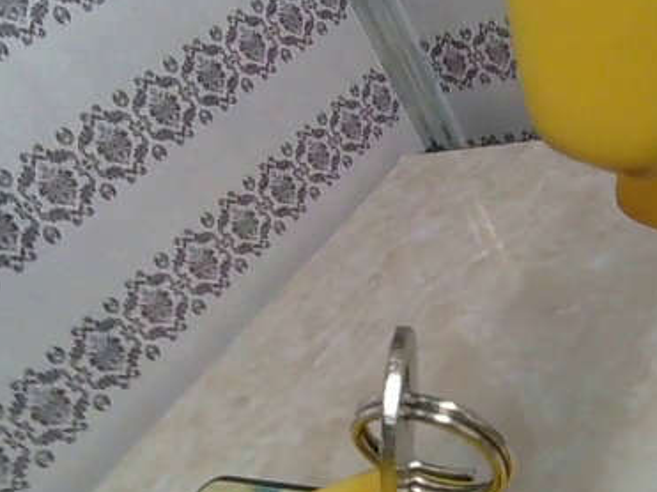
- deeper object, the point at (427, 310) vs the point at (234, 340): point at (234, 340)
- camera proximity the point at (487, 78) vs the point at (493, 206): point at (493, 206)
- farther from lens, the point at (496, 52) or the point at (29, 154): point at (496, 52)
